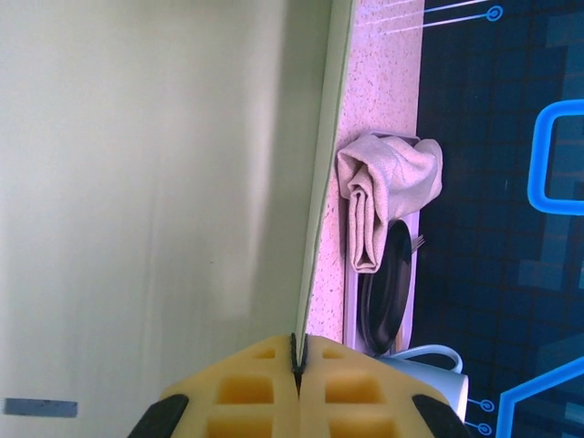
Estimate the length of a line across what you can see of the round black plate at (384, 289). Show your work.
True size ≈ 13.7 cm
Edge pixels: (375, 353), (390, 223)
Size in pixels = √((390 - 375)² + (353 - 223)²) = 131 px
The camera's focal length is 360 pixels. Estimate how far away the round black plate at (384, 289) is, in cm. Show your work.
Depth = focal length × true size / size in pixels = 360 × 13.7 / 131 = 37.6 cm
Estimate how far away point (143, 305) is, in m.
0.15
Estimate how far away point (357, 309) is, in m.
0.35
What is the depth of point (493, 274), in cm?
47.4
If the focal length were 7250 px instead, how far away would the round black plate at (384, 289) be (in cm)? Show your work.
Depth = focal length × true size / size in pixels = 7250 × 13.7 / 131 = 758.2 cm
